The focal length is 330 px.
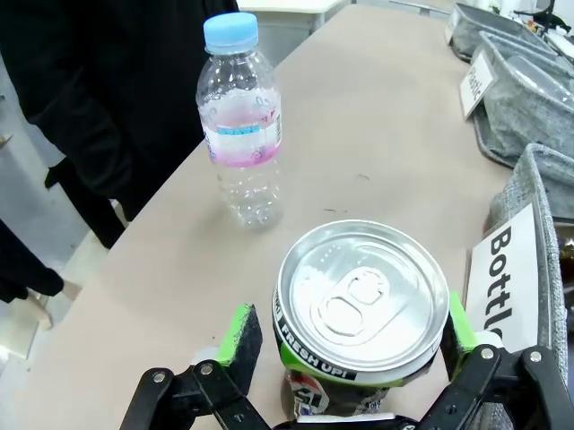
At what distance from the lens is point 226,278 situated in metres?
0.248

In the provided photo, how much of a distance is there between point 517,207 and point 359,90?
0.974 ft

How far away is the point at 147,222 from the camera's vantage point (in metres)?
0.288

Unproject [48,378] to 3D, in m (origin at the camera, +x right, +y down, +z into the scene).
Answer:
(-0.190, 0.126, 0.186)

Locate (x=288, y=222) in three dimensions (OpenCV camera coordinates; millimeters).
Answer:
(1, 2, 282)

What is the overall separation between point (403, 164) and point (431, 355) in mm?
275

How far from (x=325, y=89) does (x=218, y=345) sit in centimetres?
37.1

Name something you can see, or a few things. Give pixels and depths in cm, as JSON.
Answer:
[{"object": "dark can", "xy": [358, 300], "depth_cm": 9.4}]

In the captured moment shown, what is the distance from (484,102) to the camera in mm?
346

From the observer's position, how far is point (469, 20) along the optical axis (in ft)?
1.565

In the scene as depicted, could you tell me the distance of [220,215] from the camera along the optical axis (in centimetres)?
29.0

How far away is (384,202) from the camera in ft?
0.964

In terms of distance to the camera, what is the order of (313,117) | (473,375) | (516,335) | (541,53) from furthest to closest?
1. (541,53)
2. (313,117)
3. (516,335)
4. (473,375)

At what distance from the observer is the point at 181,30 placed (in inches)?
15.35

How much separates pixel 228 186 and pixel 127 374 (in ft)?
0.518

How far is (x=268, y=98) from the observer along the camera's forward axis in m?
0.191

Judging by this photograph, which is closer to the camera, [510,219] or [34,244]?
[510,219]

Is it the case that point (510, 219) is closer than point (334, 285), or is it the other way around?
point (334, 285)
